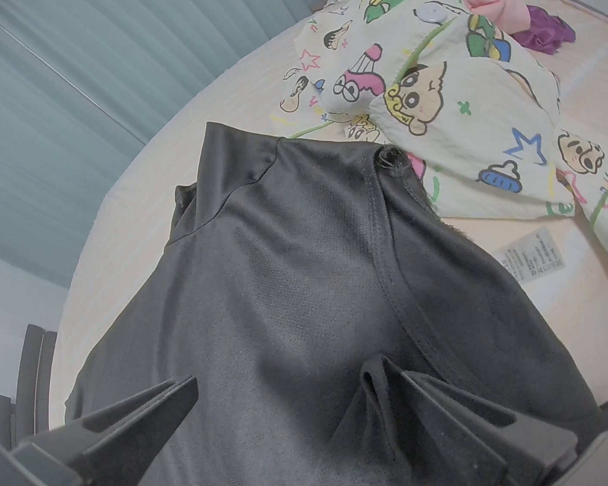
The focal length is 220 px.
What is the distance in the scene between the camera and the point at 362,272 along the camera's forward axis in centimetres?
11.9

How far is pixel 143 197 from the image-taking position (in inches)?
16.93

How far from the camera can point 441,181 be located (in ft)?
0.348

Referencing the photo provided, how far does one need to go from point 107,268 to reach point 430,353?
537mm

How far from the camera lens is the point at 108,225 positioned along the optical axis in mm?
545

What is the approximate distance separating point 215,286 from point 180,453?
133 millimetres

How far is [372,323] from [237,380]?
8.8 centimetres

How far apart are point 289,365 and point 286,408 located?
0.023m

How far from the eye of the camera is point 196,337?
0.486ft

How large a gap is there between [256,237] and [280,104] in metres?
0.170

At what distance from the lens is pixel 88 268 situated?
0.484 meters

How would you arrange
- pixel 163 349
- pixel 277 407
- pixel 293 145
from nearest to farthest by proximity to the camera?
pixel 277 407, pixel 163 349, pixel 293 145

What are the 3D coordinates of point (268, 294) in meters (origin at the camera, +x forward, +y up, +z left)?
(0.140, -0.033, 0.023)

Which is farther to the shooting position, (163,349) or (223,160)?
(223,160)

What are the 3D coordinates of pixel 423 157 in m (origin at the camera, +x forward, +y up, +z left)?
(0.105, 0.045, -0.061)

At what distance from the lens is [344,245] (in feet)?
0.436

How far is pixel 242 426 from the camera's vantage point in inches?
3.95

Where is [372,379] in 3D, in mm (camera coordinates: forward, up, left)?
(88, -62, -32)

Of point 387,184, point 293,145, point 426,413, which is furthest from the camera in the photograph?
point 293,145

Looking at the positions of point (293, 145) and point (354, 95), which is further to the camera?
point (293, 145)

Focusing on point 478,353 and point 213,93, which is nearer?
point 478,353

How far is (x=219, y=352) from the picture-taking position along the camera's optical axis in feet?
0.438

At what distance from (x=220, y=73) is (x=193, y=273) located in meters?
1.457
